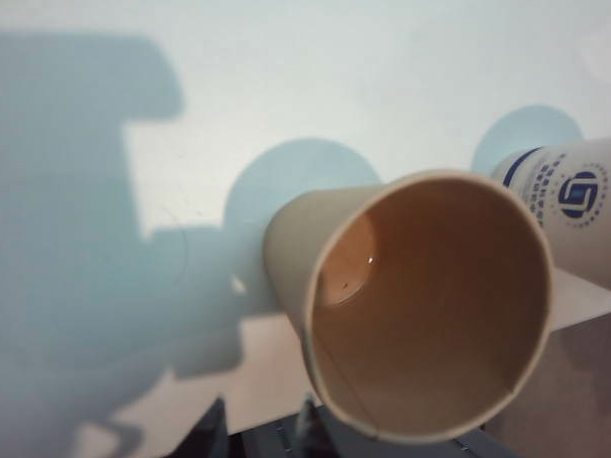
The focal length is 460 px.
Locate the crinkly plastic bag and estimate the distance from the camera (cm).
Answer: Can't see any crinkly plastic bag
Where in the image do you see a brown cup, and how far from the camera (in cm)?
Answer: 431,305, 18 cm
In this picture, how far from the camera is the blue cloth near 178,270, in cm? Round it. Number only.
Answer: Blue cloth not found
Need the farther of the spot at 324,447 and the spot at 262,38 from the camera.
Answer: spot at 262,38
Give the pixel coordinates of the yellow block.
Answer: No yellow block visible
